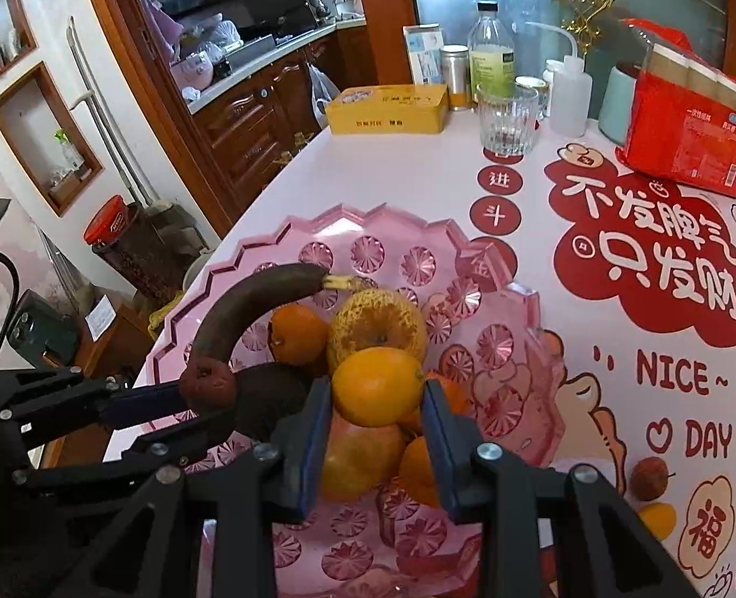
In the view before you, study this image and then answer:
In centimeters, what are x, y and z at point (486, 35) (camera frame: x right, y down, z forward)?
(17.1, -39.2, 34.8)

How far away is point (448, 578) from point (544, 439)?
3.23 inches

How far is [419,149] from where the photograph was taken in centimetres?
42.1

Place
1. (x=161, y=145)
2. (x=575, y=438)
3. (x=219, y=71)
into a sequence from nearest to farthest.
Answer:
(x=575, y=438) → (x=161, y=145) → (x=219, y=71)

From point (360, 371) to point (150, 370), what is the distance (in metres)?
0.19

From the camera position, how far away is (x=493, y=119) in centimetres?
35.6

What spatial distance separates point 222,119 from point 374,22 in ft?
2.88

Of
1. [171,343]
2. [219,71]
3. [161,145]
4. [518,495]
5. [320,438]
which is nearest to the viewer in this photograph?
[518,495]

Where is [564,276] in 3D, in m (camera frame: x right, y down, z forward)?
(0.179, -0.021, 0.263)

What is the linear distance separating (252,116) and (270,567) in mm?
1515

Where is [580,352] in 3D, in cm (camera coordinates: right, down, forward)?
(16.9, 4.2, 22.1)

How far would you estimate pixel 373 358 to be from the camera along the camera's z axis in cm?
11.6

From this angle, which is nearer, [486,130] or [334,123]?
[486,130]

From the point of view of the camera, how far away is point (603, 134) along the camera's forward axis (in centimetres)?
39.3

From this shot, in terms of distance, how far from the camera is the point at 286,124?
142.4 cm

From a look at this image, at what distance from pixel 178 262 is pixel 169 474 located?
137.9 cm

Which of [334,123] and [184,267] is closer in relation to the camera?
[334,123]

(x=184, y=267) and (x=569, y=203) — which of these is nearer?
(x=569, y=203)

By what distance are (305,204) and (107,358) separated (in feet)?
3.54

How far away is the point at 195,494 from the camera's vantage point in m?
0.06

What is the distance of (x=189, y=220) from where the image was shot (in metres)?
1.19

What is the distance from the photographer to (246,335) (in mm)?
258

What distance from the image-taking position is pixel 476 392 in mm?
194
